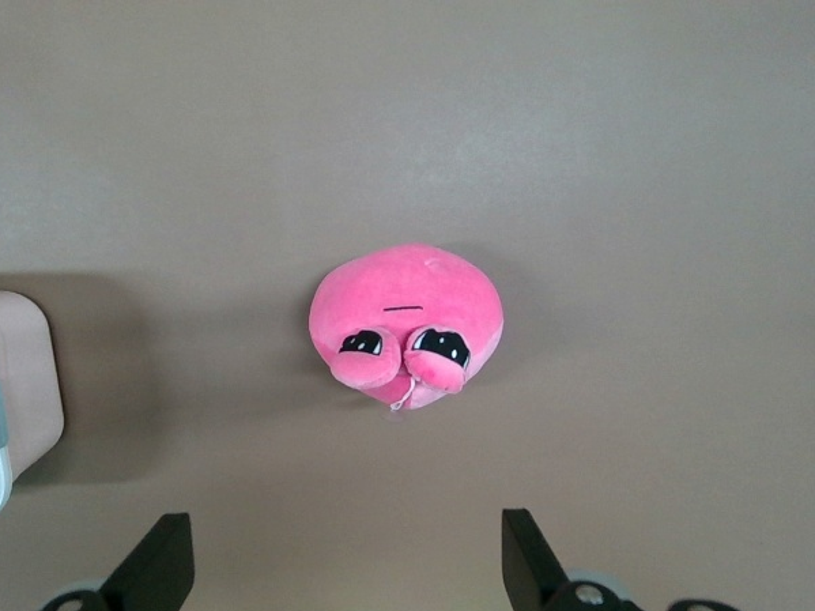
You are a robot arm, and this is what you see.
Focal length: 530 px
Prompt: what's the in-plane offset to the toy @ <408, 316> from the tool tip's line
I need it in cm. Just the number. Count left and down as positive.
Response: -3.6, -3.6

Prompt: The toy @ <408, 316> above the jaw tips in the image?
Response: yes

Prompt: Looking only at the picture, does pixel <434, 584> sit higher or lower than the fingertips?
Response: lower

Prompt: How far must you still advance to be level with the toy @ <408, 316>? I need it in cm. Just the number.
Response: 29.8

